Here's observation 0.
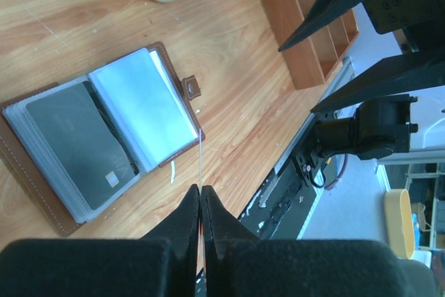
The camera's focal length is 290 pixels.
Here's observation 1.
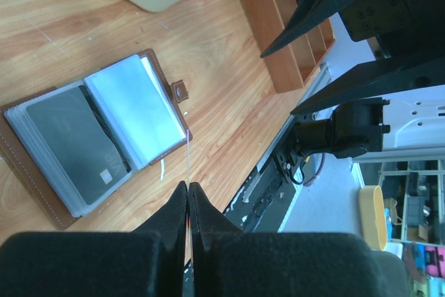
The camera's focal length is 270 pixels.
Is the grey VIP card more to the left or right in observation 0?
left
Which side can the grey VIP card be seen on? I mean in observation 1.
left
